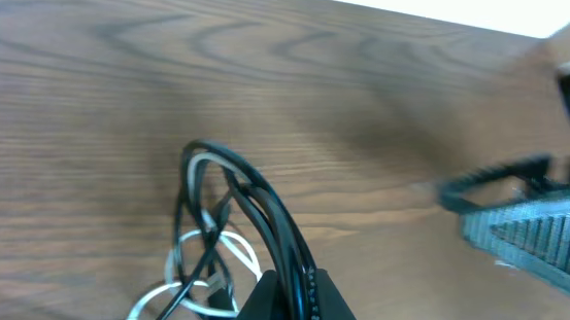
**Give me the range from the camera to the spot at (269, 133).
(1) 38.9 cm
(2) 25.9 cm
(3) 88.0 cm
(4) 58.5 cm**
(1)

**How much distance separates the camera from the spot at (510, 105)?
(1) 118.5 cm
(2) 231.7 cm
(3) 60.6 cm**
(3)

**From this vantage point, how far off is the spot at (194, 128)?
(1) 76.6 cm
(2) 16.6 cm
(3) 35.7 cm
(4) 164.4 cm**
(3)

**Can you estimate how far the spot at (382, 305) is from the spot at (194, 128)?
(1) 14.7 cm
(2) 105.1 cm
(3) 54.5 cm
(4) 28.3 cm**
(4)

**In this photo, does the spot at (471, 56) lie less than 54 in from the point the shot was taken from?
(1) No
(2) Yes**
(2)

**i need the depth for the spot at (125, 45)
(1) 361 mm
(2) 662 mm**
(1)

